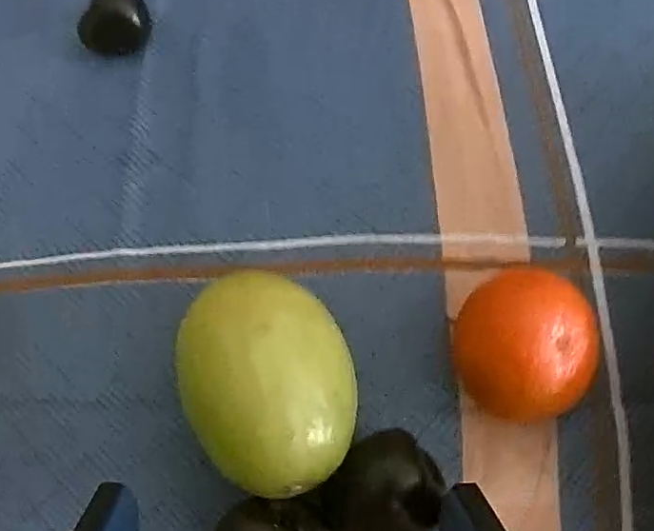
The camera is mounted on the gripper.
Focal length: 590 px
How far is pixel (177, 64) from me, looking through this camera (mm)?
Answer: 188 mm
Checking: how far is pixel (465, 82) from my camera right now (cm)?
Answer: 17.9 cm
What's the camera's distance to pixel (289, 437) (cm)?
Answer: 11.2 cm
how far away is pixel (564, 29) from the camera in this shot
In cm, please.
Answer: 18.9 cm
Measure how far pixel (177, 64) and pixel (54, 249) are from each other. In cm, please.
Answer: 7.5 cm
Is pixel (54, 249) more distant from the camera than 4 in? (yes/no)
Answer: Yes
